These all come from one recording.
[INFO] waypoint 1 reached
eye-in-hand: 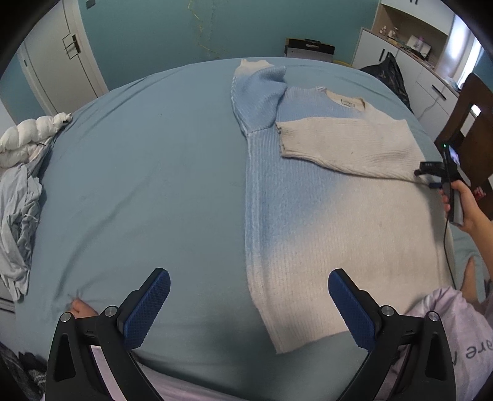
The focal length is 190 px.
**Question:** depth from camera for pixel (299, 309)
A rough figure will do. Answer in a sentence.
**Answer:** It's about 25 cm away.

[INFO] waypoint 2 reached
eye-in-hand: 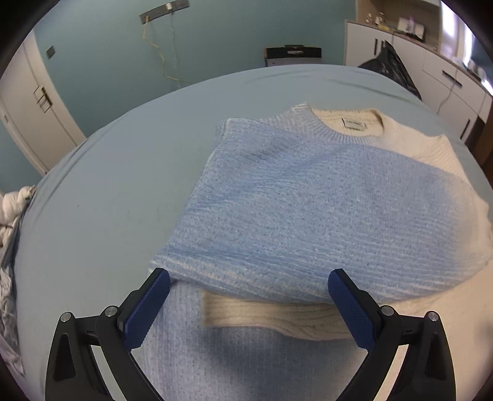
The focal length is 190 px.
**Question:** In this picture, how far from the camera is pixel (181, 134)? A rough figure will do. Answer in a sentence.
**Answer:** It's about 35 cm away.

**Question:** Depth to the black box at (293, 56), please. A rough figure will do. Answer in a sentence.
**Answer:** It's about 98 cm away.

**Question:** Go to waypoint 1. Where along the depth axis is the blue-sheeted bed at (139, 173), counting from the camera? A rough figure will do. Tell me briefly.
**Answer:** Close to 36 cm.

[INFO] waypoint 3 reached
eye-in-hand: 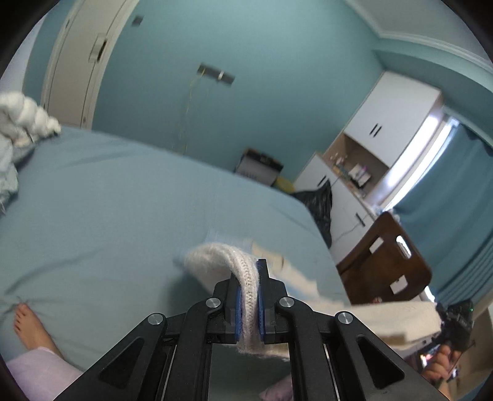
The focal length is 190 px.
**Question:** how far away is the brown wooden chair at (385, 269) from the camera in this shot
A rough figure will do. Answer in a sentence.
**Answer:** The depth is 72 cm.

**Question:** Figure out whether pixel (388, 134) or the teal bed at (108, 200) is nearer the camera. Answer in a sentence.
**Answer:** That would be the teal bed at (108, 200).

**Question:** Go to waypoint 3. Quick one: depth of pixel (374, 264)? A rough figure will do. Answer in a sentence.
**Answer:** It's about 78 cm away.

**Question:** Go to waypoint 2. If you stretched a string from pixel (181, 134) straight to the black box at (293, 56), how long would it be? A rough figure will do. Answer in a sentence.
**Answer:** That's roughly 122 cm.

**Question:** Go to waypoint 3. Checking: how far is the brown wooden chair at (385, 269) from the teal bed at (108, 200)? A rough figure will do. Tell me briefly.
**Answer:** Looks like 119 cm.

